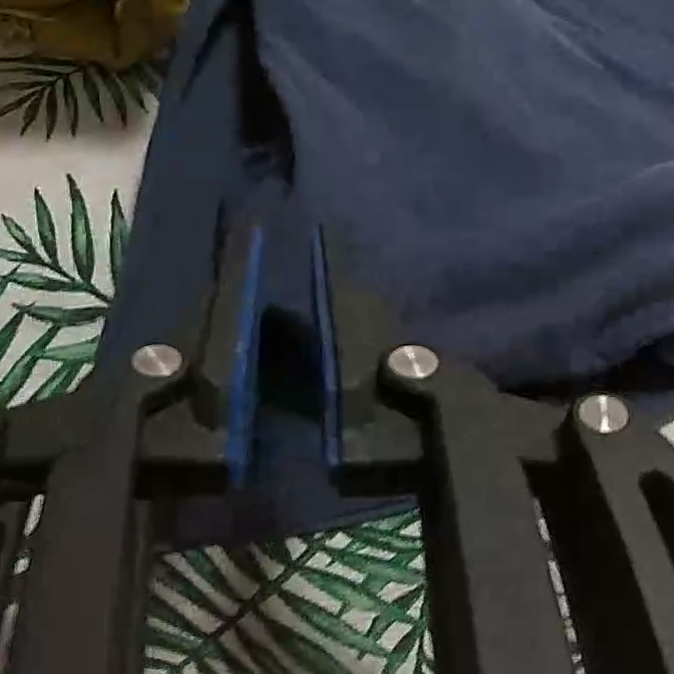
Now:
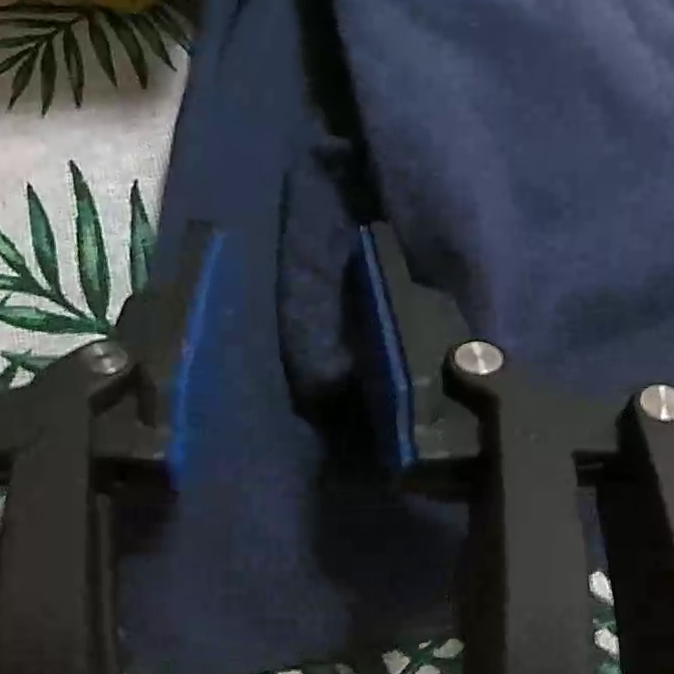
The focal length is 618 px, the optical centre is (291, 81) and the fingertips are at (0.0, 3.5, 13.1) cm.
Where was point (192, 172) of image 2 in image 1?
[157, 187]
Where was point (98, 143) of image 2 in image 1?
[89, 162]
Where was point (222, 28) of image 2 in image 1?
[183, 80]
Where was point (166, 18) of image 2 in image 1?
[143, 73]
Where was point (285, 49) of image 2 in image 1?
[231, 98]
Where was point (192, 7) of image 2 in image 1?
[163, 65]
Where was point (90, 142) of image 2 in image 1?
[83, 161]
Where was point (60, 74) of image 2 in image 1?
[60, 111]
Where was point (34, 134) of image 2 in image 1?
[40, 154]
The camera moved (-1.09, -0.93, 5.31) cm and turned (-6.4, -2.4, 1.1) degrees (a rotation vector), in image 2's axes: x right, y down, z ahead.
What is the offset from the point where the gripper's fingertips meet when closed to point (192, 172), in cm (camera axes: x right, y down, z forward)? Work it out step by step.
In image 1: (157, 187)
Lens distortion: small
Without the rotation = (157, 187) rotated by (6.4, 2.4, -1.1) degrees = (187, 119)
Parallax in y = 119 − 172 = -53 px
Pixels from centre = 119 − 81 = 38 px
Depth = (focal length × move down − pixels from centre × move ahead) / parallax = (618 × (-0.93) − 38 × 5.31) / (-53) = (-574.74 − 201.78) / (-53) = -776.52 / (-53) = 14.7 cm
Right of the camera = (x − centre x) × depth / focal length = (192 − 291) × 14.7 / 618 = -2.4 cm
Down from the camera = (y − centre y) × depth / focal length = (172 − 81) × 14.7 / 618 = 2.2 cm
Offset = (right, down, depth) − fingertips = (-2.4, 2.2, 14.7) − (0.0, 3.5, 13.1) = (-2.4, -1.3, 1.6) cm
Between the fingers? no
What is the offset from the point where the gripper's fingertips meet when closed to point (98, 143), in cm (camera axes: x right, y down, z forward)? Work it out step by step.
In image 1: (89, 162)
Lens distortion: too large to triangulate
Depth ≈ 14.7 cm
Right of the camera ≈ -4.8 cm
Down from the camera ≈ 1.5 cm
Offset = (right, down, depth) − fingertips = (-4.8, 1.5, 14.7) − (0.0, 3.5, 13.1) = (-4.8, -2.0, 1.6) cm
Between the fingers? no
